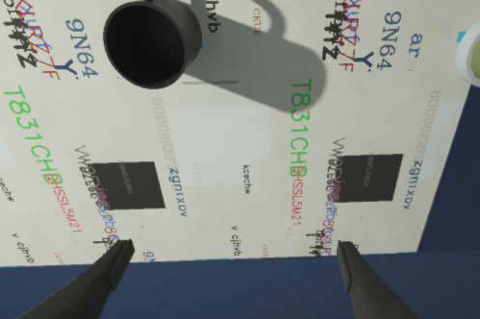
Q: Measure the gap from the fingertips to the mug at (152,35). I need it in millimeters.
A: 341 millimetres
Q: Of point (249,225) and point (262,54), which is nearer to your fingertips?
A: point (262,54)
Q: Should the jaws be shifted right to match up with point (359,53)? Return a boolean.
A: true
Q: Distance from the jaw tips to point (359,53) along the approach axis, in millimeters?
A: 322 millimetres
